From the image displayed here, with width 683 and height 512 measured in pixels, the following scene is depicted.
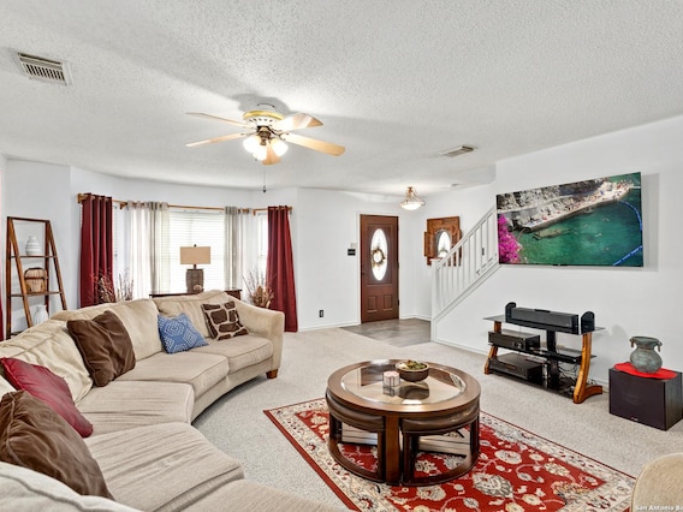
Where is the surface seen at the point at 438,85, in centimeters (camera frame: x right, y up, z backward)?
(65, 114, -262)

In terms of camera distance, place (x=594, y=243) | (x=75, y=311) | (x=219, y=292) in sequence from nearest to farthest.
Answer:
(x=75, y=311) → (x=594, y=243) → (x=219, y=292)

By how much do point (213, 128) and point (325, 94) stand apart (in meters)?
1.27

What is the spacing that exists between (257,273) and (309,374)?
303cm

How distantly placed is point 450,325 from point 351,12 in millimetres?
4604

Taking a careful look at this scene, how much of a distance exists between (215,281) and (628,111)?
6.00 metres

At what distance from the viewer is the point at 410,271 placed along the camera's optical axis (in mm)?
8139

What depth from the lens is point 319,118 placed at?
3.28 m

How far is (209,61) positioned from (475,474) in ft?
9.49

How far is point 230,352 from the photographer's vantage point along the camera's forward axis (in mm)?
3603

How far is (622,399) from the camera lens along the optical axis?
312 cm

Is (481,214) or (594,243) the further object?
(481,214)

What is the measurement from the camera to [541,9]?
5.89 ft

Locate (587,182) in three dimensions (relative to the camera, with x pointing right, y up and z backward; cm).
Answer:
(247, 74, -388)

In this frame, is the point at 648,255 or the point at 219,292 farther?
the point at 219,292

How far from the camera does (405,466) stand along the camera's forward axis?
2.28 metres

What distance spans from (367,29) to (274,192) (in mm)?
5172

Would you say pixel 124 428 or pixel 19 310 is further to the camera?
pixel 19 310

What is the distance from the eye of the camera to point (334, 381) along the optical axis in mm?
2792

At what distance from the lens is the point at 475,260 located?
527 cm

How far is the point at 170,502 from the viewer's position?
142 centimetres

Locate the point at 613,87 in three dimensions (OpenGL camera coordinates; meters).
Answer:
(1.87, 1.16, -2.65)

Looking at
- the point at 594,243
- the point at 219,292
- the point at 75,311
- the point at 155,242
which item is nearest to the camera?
the point at 75,311
